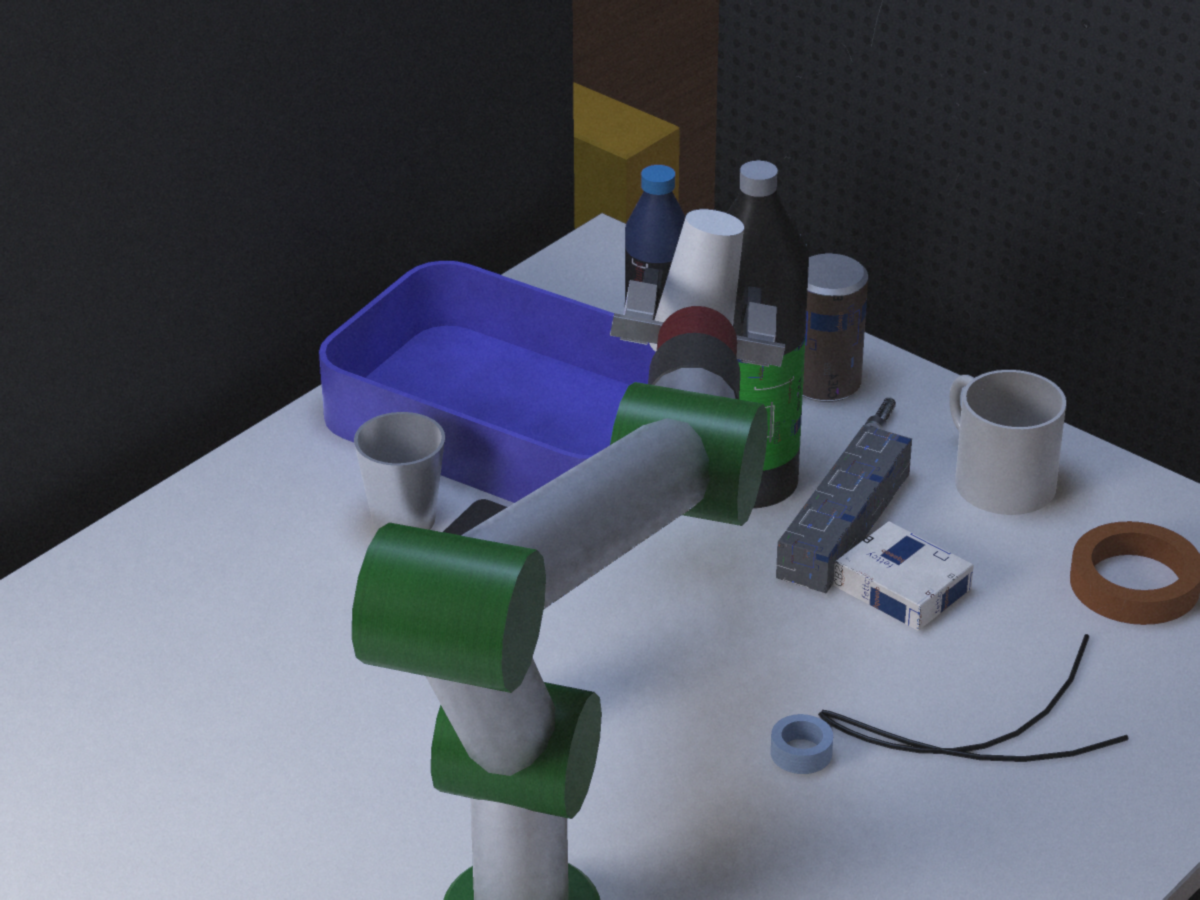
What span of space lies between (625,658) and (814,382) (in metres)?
0.394

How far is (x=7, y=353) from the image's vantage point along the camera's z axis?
92.81 inches

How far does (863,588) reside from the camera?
2354 millimetres

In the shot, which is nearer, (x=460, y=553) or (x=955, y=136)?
(x=460, y=553)

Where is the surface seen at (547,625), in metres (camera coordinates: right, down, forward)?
(-0.043, 0.143, 2.339)

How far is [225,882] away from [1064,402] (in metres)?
0.828

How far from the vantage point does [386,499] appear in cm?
240.1

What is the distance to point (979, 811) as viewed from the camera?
2161 mm

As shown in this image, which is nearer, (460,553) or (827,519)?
(460,553)

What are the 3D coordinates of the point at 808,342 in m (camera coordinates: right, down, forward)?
(0.186, -0.096, 2.556)

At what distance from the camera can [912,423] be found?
100.97 inches

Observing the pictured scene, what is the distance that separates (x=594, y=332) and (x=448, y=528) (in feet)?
0.890

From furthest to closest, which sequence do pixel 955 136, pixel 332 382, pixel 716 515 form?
1. pixel 955 136
2. pixel 332 382
3. pixel 716 515

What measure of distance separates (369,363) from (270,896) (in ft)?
2.182

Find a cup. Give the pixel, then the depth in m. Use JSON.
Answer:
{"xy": [401, 467], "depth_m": 2.373}

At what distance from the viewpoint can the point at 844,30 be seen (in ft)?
9.163

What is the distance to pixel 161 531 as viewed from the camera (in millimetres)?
2441

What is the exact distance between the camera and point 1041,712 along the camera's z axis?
2.244m
